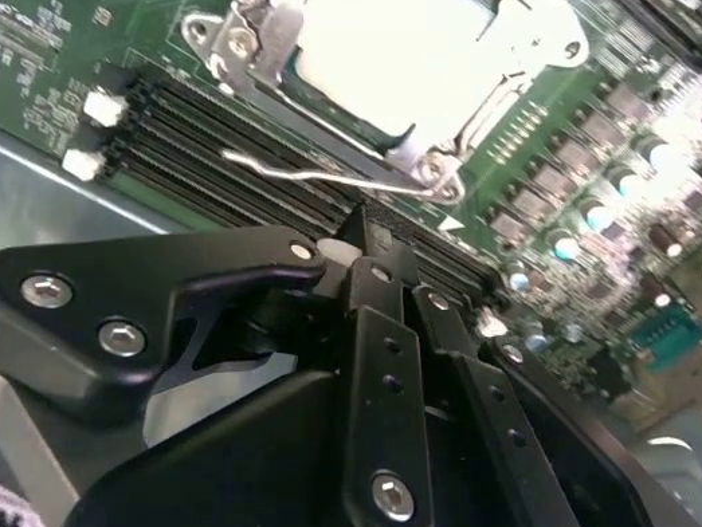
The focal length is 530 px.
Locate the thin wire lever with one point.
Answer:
(314, 176)

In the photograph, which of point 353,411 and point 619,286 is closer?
point 353,411

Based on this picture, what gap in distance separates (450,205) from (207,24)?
0.10 metres

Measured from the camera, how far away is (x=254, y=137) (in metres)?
0.17

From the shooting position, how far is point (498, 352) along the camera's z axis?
120mm

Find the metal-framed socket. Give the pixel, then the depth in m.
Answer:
(247, 46), 0.153 m

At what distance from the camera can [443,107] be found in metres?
0.16

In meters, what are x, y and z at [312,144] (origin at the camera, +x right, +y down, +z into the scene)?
(-0.013, -0.039, 0.174)

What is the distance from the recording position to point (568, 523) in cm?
7.3

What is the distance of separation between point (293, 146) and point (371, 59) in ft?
0.13

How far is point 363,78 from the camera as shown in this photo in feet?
0.51

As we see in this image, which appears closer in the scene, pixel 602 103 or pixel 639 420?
pixel 602 103

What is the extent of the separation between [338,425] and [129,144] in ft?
0.43

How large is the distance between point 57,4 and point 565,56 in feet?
0.49

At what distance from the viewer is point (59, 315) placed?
0.228 ft

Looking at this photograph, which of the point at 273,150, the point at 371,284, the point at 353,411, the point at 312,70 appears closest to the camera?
the point at 353,411

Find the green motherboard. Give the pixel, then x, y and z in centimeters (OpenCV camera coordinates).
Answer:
(34, 39), at (-9.5, -6.8, 15.6)

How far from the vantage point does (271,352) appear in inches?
4.47

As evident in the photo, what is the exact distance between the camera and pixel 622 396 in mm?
207

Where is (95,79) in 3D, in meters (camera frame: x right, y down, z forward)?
(-0.080, -0.058, 0.163)
